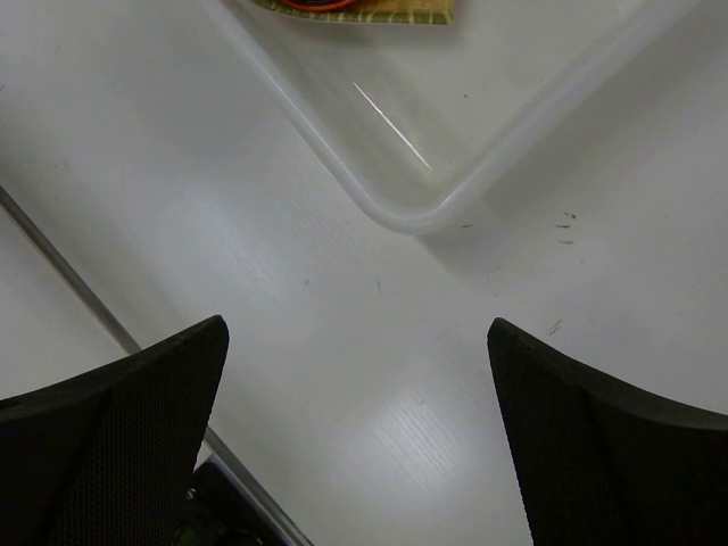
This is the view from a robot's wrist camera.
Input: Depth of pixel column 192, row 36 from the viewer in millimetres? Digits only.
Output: 437
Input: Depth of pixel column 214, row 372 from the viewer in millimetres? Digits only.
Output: 139
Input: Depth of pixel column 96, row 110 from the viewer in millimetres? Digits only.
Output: 471
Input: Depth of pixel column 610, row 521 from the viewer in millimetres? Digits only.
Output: 73
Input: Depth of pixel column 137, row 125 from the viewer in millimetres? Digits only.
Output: 462
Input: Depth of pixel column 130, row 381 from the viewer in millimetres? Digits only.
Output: 91
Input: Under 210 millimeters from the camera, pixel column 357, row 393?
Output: No
